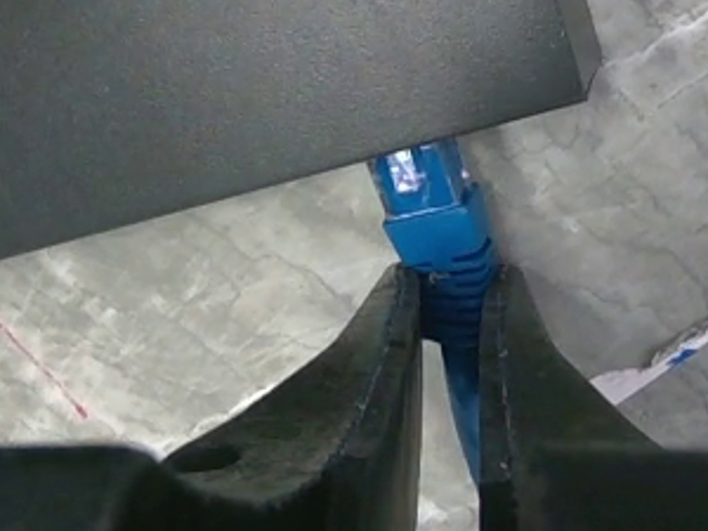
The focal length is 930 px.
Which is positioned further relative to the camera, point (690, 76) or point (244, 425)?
point (690, 76)

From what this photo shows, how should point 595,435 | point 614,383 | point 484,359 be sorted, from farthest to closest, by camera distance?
point 614,383
point 484,359
point 595,435

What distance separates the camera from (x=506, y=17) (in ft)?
0.354

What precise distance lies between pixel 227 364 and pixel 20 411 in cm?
4.8

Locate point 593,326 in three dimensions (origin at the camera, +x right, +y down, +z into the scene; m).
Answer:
(0.039, 0.010, 0.149)

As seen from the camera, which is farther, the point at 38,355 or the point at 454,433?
the point at 38,355

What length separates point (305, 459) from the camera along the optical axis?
77mm

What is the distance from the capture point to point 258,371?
0.173 m

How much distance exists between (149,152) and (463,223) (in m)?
0.045

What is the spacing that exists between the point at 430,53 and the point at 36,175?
0.205 feet

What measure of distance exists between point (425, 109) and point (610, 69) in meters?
0.033

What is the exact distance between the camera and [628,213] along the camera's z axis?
139 mm

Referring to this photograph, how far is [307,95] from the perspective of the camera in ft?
0.398

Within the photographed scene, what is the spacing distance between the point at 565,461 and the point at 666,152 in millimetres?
108

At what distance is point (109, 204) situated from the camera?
0.139 m

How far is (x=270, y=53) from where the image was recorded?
0.120 m

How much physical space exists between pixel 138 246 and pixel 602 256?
0.081m

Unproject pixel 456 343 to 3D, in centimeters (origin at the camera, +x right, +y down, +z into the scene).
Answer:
(1.2, 0.9, 10.7)

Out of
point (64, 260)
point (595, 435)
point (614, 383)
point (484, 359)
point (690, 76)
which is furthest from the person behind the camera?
point (64, 260)

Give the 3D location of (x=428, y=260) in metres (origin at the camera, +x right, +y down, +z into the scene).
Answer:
(0.011, -0.001, 0.137)

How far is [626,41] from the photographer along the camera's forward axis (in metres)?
0.128

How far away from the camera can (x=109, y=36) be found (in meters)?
0.127

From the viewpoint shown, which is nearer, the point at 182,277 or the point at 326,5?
the point at 326,5
